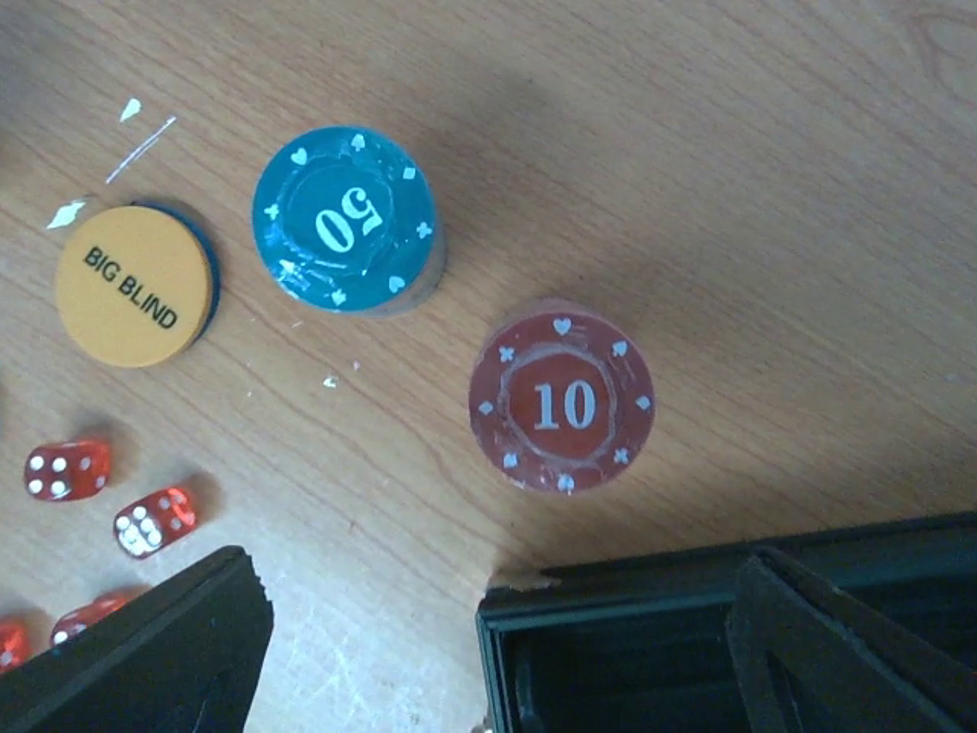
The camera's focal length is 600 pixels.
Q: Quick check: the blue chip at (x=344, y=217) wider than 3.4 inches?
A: No
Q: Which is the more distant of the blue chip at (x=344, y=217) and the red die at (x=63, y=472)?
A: The red die
